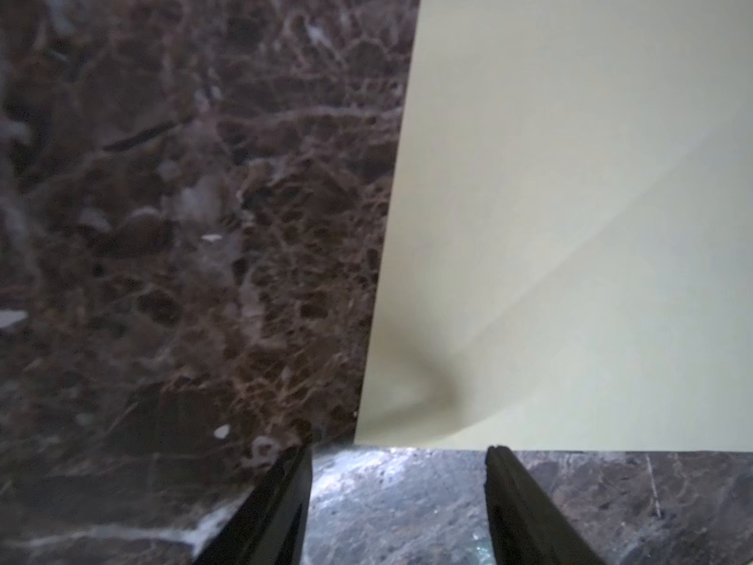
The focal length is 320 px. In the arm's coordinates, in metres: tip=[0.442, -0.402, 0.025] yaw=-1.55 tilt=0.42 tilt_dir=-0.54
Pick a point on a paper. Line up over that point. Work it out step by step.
Paper: at (627, 144)
Going straight down, the gripper lands at: (390, 443)
Gap right in the image: about 0.085 m
Gap up in the image: about 0.093 m
Image right, in the arm's axes = (cos(yaw), sin(yaw)) = (cos(-1.55), sin(-1.55)) = (0.021, -1.000)
Image up, in the arm's axes = (-sin(yaw), cos(yaw)) = (1.000, 0.021)
Move = gap right * image right + gap up * image up = 0.085 * (0.021, -1.000) + 0.093 * (1.000, 0.021) = (0.095, -0.083) m
Target = tip + move = (0.442, -0.402) + (0.095, -0.083) = (0.537, -0.485) m
Length of the move = sqrt(0.095^2 + (-0.083)^2) = 0.126 m
Lined up before moving (within 0.02 m)? 0.126 >= 0.02, so no
